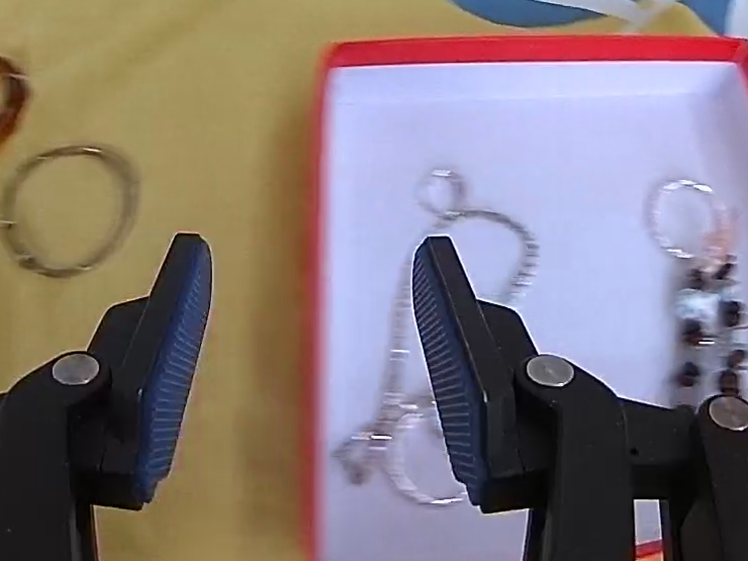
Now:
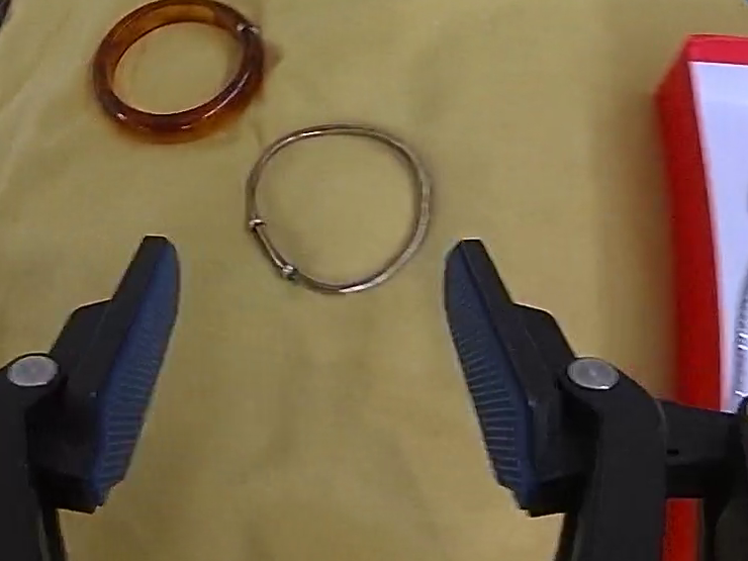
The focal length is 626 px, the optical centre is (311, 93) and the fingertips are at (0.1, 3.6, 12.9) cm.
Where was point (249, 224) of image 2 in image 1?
out of view
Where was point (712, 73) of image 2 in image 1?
[359, 76]
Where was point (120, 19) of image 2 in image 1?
out of view
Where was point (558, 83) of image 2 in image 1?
[243, 99]
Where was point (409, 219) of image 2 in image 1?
[116, 219]
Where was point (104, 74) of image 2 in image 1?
out of view
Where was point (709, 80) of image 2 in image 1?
[354, 83]
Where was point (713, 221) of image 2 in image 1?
[326, 215]
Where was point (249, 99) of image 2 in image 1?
[10, 131]
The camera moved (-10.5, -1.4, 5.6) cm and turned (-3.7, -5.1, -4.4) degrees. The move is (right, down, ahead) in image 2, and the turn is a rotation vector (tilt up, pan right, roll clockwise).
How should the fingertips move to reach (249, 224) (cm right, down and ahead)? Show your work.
Match in image 1: out of view, so can't triangulate
Depth by eye ≈ 23.1 cm
Right of the camera = (x - centre x) · depth / focal length = (249 - 311) · 23.1 / 626 = -2.3 cm
Down from the camera = (y - centre y) · depth / focal length = (224 - 93) · 23.1 / 626 = 4.8 cm
Offset = (right, down, depth) - fingertips = (-2.3, 4.8, 23.1) - (0.1, 3.6, 12.9) = (-2.4, 1.2, 10.2) cm
Would closing now pinch that exact spot? no
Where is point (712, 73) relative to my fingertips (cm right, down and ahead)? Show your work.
Match in image 1: (359, 76)
Lens distortion: too large to triangulate
Depth by eye ≈ 20.9 cm
Right of the camera ≈ 15.7 cm
Down from the camera ≈ -0.8 cm
Offset = (right, down, depth) - fingertips = (15.7, -0.8, 20.9) - (0.1, 3.6, 12.9) = (15.6, -4.4, 8.0) cm
Would closing now pinch that exact spot? no
